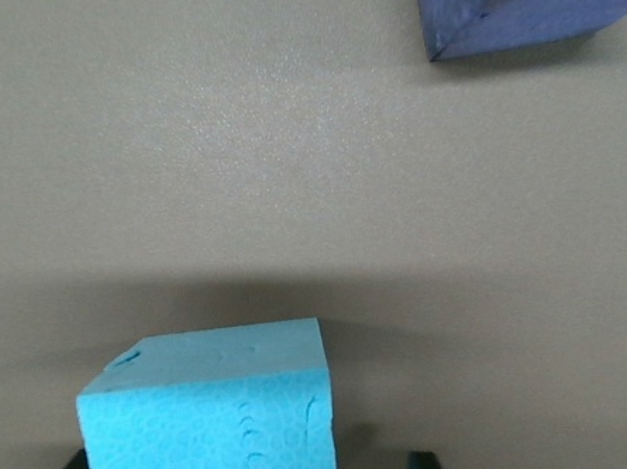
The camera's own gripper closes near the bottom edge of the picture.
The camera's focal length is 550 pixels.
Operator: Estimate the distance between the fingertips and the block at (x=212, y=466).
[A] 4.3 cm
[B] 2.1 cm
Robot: A
